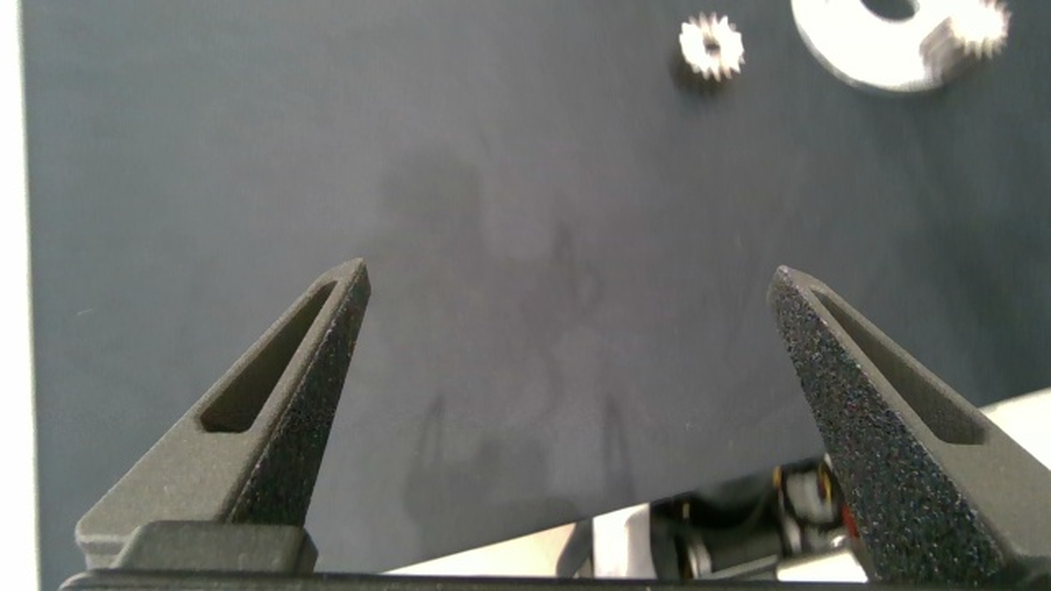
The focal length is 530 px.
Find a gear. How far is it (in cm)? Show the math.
Position in the image: (710, 38)
Opposite edges: (682, 47), (743, 47)
Apparent size = 743 − 682 = 61 px
True size ≈ 4.2 cm
Depth = focal length × true size ÷ apparent size = 530 × 4.2 ÷ 61 = 36.5 cm
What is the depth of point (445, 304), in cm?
33.5
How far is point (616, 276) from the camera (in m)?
0.34
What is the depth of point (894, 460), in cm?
8.2
